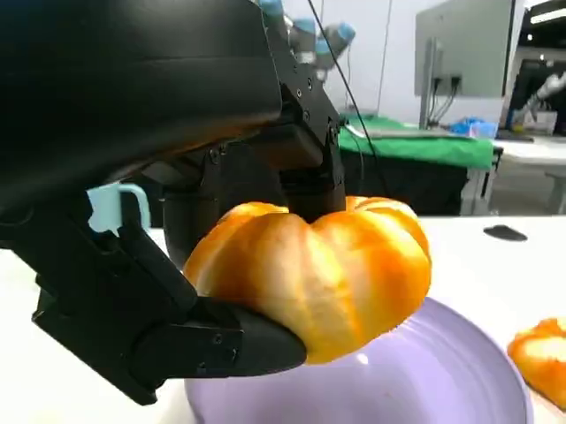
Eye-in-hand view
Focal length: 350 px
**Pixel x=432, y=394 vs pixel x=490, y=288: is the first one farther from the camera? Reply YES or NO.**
NO

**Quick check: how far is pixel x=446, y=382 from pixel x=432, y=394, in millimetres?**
approximately 14 millimeters

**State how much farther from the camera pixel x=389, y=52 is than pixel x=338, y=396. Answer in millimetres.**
approximately 1694 millimeters

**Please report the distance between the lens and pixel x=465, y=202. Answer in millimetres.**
approximately 903 millimeters

